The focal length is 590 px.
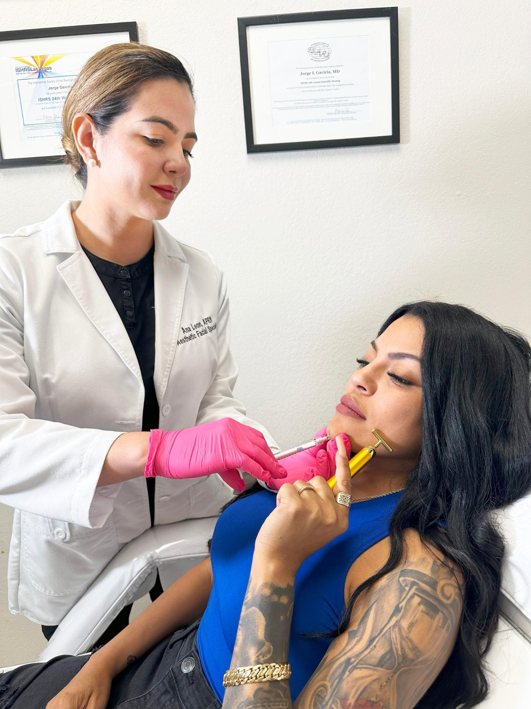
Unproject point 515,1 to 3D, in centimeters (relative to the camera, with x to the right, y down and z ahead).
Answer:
(71, -100, 168)

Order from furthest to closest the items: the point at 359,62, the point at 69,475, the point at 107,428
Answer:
the point at 359,62 → the point at 107,428 → the point at 69,475

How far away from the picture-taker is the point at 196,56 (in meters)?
1.71

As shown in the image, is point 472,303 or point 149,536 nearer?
point 149,536

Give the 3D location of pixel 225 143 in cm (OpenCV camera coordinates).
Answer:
(-12, -63, 175)

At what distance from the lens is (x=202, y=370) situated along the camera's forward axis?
4.77 feet

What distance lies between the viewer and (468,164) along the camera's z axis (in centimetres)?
177

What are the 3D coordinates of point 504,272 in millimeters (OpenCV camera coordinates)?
(744, -254, 1845)

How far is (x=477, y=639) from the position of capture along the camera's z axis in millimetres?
989

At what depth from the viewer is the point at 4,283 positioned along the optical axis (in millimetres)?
1237

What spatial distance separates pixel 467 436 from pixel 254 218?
1005 millimetres

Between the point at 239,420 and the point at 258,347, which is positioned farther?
the point at 258,347

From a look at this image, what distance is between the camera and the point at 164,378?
1.37 m

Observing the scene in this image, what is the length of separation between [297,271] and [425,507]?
3.16 feet

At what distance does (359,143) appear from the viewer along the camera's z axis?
173 centimetres

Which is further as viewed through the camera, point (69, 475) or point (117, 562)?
point (117, 562)

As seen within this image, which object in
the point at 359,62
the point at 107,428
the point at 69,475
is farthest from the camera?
the point at 359,62

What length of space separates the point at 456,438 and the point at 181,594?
2.14 ft

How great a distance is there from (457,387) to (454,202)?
919 millimetres

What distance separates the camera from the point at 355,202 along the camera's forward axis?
1791 mm

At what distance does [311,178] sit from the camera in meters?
1.78

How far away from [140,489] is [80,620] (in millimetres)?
314

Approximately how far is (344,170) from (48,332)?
1.00m
